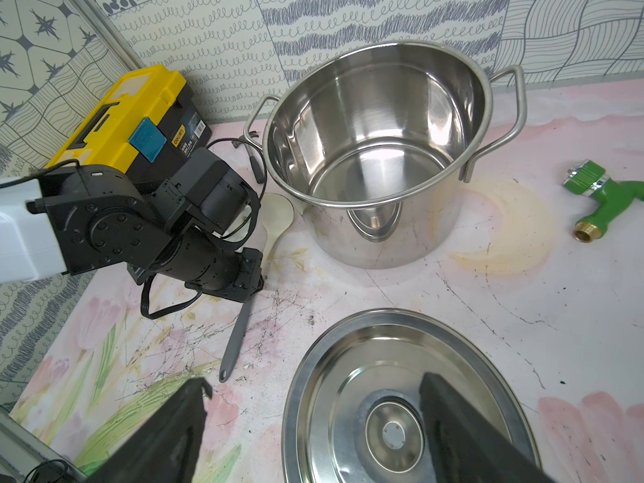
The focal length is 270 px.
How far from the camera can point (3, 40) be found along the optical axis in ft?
1.498

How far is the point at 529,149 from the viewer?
43.2cm

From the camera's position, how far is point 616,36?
1.413ft

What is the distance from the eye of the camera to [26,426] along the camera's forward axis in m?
0.447

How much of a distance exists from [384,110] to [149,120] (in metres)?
0.459

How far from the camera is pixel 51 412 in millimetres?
448

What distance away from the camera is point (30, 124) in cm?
49.7

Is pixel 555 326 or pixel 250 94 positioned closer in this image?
pixel 555 326

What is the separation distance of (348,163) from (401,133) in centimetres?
10.3

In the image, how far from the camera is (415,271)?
392 millimetres

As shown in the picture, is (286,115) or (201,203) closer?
(201,203)

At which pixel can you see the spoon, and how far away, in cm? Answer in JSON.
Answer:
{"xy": [238, 333], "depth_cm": 41.1}

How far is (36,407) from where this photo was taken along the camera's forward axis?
1.511 ft

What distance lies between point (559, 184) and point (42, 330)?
966 millimetres

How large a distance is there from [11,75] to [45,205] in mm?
560

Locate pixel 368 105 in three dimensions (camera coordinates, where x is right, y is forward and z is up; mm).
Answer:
(77, 455, 214)

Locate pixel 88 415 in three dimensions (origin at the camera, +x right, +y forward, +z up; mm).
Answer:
(-377, 425, -263)

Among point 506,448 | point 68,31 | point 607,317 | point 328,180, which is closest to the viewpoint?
point 506,448
